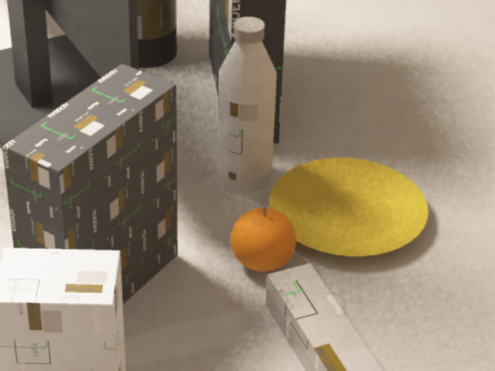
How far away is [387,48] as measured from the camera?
5.100 ft

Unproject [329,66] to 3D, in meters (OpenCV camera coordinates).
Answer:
(0.100, -0.144, 1.516)

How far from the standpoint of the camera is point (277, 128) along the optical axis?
1371mm

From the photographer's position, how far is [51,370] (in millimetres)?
977

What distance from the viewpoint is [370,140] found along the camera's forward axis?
54.93 inches

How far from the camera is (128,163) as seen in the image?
3.564ft

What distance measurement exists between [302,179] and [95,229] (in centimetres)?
30.4

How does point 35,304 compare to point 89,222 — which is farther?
point 89,222

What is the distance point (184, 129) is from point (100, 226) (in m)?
0.34

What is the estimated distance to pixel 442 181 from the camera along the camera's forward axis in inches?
52.68

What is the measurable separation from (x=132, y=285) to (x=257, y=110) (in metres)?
0.22

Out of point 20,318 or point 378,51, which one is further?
point 378,51

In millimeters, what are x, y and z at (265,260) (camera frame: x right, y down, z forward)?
(17, 71, 1182)

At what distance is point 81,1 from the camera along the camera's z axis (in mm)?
1235

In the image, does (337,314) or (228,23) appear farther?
(228,23)

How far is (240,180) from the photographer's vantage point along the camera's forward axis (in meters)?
1.30

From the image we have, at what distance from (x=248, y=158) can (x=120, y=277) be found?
0.33 meters
